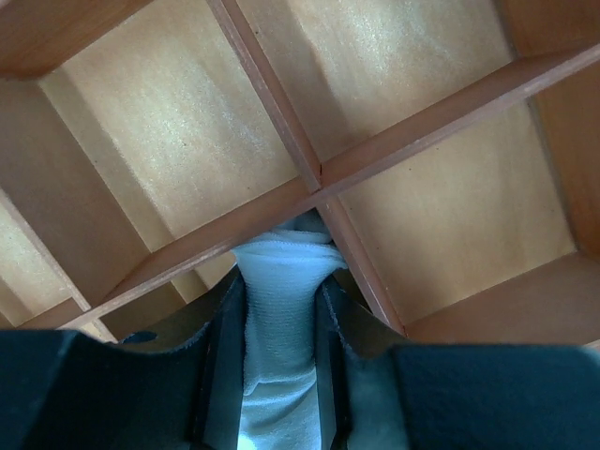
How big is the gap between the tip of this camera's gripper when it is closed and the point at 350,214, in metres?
0.04

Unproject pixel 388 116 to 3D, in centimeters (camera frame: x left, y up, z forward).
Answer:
(-3.4, 4.2, 13.9)

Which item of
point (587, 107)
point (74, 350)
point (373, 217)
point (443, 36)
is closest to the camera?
point (74, 350)

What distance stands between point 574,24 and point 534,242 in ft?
0.28

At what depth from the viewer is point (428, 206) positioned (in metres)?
0.15

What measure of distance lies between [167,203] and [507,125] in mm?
139

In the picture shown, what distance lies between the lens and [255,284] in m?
0.12

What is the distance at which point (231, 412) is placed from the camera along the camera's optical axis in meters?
0.09

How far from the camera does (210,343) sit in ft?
0.23

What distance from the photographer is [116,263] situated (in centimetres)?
14.0

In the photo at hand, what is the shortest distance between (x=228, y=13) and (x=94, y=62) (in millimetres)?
76

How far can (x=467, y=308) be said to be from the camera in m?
0.16

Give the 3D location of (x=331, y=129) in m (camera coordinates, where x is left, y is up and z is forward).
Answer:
(-0.013, 0.038, 0.141)

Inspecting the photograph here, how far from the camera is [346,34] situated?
5.14 inches

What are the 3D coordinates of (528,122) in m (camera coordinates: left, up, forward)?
(-0.087, 0.040, 0.137)

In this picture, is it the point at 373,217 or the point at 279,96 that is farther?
the point at 373,217

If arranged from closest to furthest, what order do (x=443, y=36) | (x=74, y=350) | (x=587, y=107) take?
(x=74, y=350)
(x=587, y=107)
(x=443, y=36)

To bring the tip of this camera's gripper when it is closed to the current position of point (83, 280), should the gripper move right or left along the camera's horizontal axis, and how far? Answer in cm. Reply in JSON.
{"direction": "left", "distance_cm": 6.6}

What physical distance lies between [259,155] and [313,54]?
0.04 meters

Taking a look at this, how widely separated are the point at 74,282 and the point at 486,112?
0.13m

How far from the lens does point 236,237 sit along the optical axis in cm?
11.2

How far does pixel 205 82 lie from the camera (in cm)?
13.8

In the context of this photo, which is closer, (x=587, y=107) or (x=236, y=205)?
(x=587, y=107)

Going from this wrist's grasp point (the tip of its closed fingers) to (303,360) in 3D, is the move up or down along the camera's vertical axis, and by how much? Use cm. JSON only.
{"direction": "down", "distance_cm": 2.9}

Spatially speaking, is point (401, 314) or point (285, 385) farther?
point (401, 314)

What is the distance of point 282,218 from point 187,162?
62mm

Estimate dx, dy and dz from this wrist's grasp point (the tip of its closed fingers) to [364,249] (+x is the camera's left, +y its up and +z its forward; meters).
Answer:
(-0.034, 0.008, 0.006)
